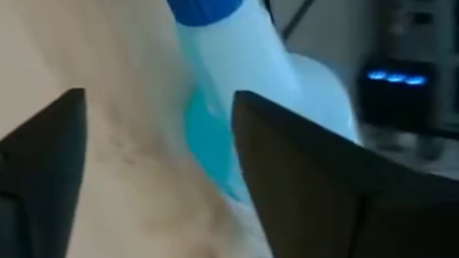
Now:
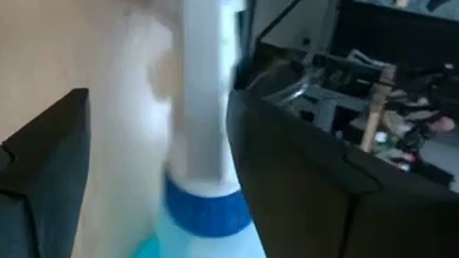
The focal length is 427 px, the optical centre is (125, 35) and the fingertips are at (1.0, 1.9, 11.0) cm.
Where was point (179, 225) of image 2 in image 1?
[186, 25]
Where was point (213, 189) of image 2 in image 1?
out of view
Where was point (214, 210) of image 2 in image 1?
out of view
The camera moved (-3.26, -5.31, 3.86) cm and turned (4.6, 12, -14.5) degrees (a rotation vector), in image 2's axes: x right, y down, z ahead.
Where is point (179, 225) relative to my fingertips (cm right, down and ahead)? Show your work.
Same point in image 1: (186, 25)
Lens distortion: small
With the camera's turn undone = (186, 25) rotated by (-4.6, -12, 14.5) degrees = (93, 63)
Parallax in y = 63 - 225 = -162 px
Pixels from centre = 63 - 35 = 28 px
Depth = (focal length * move down - pixels from centre * move ahead) / parallax = (427 * (-5.31) - 28 * 3.86) / (-162) = (-2267.37 - 108.08) / (-162) = -2375.45 / (-162) = 14.7 cm
Right of the camera = (x - centre x) * depth / focal length = (179 - 125) * 14.7 / 427 = 1.9 cm
Down from the camera = (y - centre y) * depth / focal length = (225 - 35) * 14.7 / 427 = 6.5 cm
From the fingertips = (right, down, depth) - fingertips = (1.9, 6.5, 14.7) - (1.0, 1.9, 11.0) = (0.9, 4.6, 3.7) cm
Between the fingers? no
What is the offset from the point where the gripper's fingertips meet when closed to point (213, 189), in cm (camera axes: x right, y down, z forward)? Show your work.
Same point in image 1: out of view, so can't triangulate
Depth ≈ 13.6 cm
Right of the camera = (x - centre x) * depth / focal length = (213 - 125) * 13.6 / 427 = 2.8 cm
Down from the camera = (y - centre y) * depth / focal length = (189 - 35) * 13.6 / 427 = 4.9 cm
From the fingertips = (right, down, depth) - fingertips = (2.8, 4.9, 13.6) - (1.0, 1.9, 11.0) = (1.8, 3.0, 2.6) cm
Between the fingers? no
